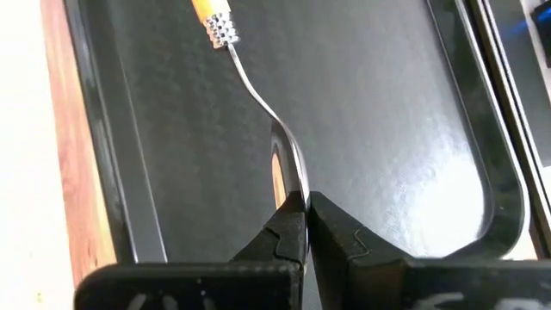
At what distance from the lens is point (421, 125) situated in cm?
26.8

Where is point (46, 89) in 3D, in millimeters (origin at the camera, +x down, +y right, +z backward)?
(-39, -140, -165)

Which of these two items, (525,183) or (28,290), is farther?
(525,183)

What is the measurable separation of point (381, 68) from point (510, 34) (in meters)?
2.306

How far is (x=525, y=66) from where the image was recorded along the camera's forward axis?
1883mm

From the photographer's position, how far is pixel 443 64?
298mm

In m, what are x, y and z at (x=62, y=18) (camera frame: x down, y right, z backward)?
(-0.086, -0.138, -0.175)

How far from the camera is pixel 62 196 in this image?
0.158 meters

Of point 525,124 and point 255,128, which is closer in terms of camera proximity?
point 255,128

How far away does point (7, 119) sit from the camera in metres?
0.155

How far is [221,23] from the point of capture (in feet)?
0.266

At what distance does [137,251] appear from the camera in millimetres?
155

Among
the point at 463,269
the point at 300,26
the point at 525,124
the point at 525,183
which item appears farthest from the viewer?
the point at 525,124

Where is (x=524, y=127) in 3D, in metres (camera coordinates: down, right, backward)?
(-0.030, 0.266, -0.302)

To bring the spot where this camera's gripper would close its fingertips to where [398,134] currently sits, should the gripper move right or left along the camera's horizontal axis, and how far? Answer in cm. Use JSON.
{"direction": "right", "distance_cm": 9.7}

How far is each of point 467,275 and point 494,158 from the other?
31.8cm

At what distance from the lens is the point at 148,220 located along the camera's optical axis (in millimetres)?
167

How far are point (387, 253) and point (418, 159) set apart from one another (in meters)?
0.225

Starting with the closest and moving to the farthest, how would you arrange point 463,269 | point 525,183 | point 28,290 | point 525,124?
point 463,269
point 28,290
point 525,183
point 525,124

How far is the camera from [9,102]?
0.157 metres

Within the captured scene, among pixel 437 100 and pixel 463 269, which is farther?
pixel 437 100

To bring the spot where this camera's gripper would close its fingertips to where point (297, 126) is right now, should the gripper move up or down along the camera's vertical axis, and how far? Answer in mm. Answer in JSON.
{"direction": "up", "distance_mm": 41}

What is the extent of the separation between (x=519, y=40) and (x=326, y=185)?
2477mm

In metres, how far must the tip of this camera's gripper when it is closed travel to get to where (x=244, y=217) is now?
0.093

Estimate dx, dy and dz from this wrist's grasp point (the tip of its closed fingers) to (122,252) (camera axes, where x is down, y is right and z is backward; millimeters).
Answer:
(33, -94, -36)

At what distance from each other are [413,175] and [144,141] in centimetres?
22.3

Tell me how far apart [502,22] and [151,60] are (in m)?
2.467
